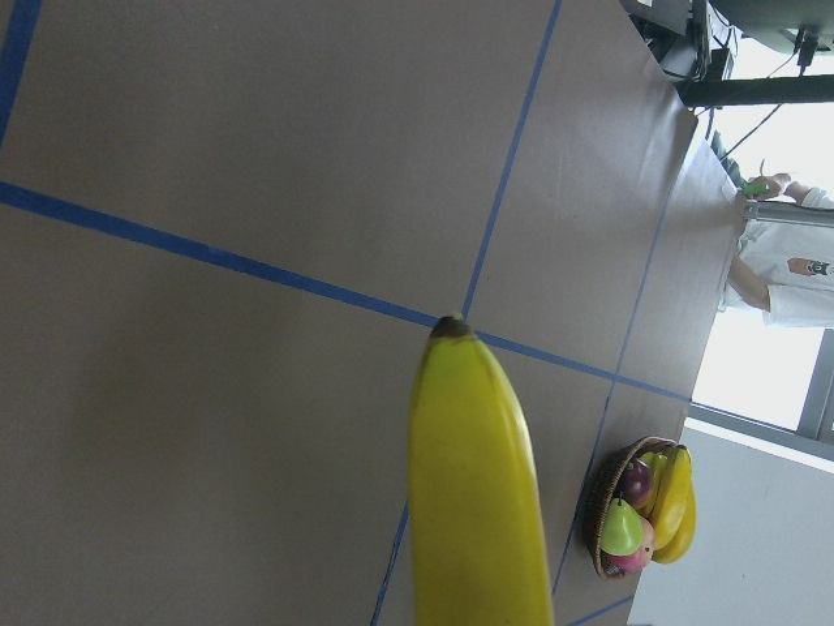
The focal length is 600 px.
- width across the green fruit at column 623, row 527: 2.2 inches
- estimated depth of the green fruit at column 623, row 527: 33.1 inches
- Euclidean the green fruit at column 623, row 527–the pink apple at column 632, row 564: 3.9 inches
